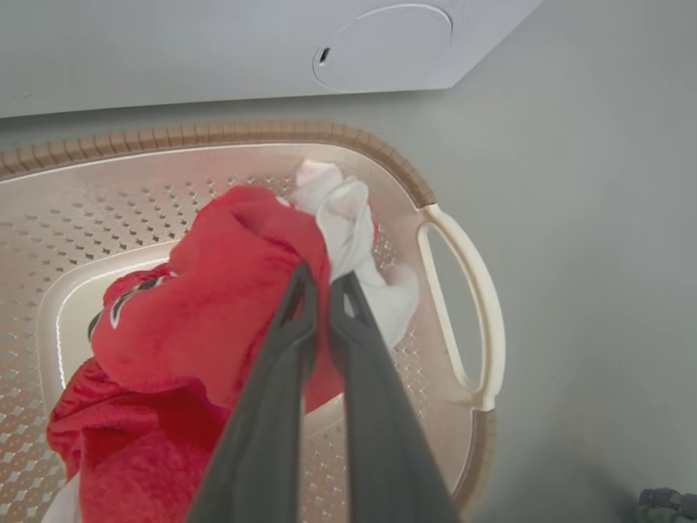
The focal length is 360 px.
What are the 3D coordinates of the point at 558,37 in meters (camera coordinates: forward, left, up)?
(0.471, -0.280, 0.299)

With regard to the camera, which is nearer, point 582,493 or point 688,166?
point 582,493

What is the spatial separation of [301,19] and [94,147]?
6.33 inches

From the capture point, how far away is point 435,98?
1.336 ft

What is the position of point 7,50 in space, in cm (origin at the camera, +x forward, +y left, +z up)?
(20.7, 21.9, 13.6)

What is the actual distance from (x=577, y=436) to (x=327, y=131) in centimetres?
43.3

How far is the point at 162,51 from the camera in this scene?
24.1 cm

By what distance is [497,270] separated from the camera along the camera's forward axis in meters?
0.405

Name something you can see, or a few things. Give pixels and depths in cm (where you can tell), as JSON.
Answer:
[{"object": "clothes", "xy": [218, 291]}, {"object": "basket", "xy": [159, 135], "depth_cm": 18.0}]

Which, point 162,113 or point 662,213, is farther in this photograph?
point 662,213

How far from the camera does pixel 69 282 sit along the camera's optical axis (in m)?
0.282

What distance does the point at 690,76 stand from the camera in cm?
53.7

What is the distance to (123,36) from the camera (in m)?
0.220

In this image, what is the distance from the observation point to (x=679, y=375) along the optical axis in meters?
0.460

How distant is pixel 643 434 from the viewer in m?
0.436

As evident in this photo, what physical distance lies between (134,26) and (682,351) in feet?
2.211

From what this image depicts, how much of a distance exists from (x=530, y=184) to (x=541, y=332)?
17.2 cm

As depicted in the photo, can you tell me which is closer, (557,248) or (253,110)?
(253,110)
